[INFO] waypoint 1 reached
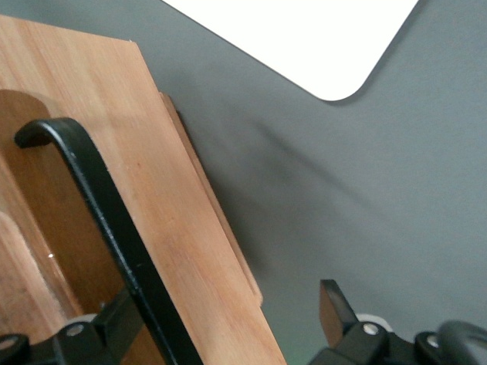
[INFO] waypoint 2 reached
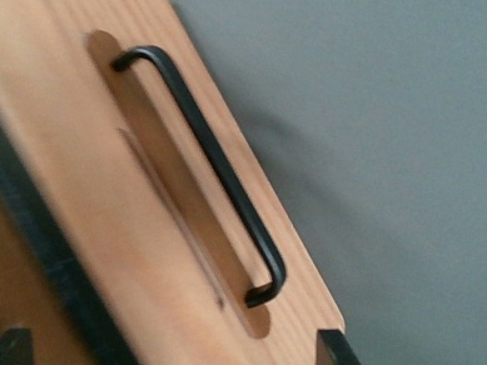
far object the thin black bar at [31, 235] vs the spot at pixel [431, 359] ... spot at pixel [431, 359]
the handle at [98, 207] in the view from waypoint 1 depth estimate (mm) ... 115
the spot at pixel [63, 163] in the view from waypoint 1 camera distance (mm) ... 147
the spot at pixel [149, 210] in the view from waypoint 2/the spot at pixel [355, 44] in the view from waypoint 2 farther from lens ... spot at pixel [355, 44] in the view from waypoint 2
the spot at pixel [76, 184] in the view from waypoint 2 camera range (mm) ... 196
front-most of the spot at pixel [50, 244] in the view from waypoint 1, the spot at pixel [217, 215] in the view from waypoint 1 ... spot at pixel [50, 244] in the view from waypoint 1
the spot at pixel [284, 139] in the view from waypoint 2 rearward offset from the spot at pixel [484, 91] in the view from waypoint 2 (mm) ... 55
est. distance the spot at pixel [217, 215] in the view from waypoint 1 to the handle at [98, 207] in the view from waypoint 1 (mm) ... 307
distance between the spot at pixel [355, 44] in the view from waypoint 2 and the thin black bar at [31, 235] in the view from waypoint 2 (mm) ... 282
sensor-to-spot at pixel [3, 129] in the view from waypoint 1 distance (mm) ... 131
